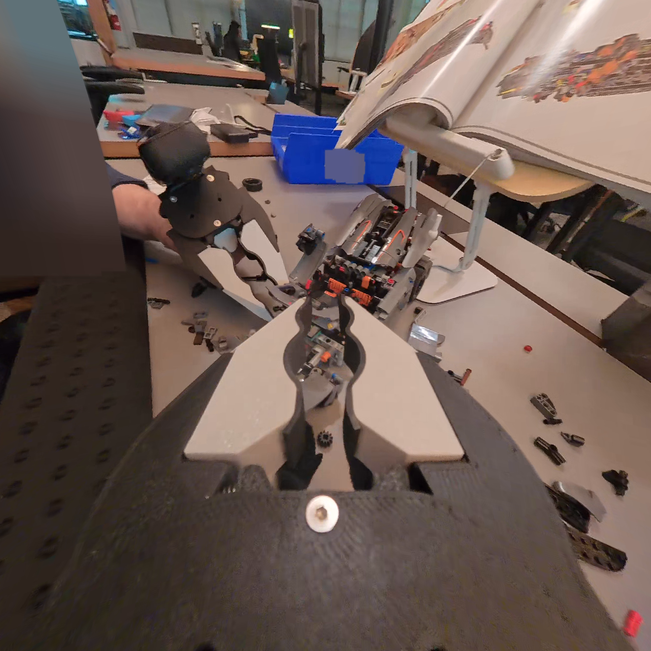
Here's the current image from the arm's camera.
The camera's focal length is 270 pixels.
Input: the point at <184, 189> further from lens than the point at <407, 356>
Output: yes
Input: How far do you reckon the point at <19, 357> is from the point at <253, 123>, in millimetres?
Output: 985
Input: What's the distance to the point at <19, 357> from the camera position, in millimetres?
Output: 235
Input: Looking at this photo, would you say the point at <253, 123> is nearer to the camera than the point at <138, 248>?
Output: no
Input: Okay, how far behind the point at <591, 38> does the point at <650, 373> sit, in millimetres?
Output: 63
